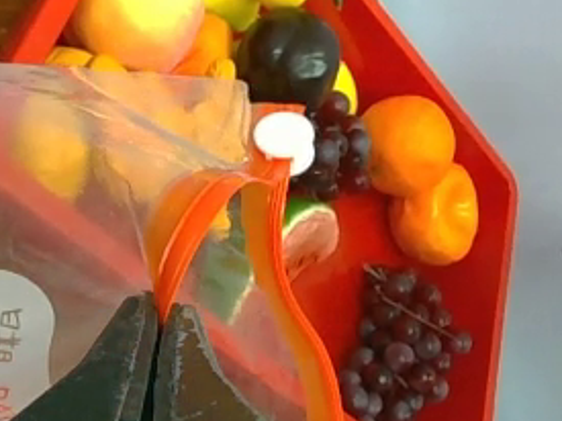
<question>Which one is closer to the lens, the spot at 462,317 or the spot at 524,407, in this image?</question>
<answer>The spot at 462,317</answer>
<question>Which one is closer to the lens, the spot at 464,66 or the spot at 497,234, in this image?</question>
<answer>The spot at 497,234</answer>
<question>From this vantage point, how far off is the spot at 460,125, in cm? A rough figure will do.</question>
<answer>64 cm</answer>
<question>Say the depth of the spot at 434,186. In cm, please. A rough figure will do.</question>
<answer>62 cm</answer>
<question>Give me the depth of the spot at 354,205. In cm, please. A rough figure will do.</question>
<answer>63 cm</answer>
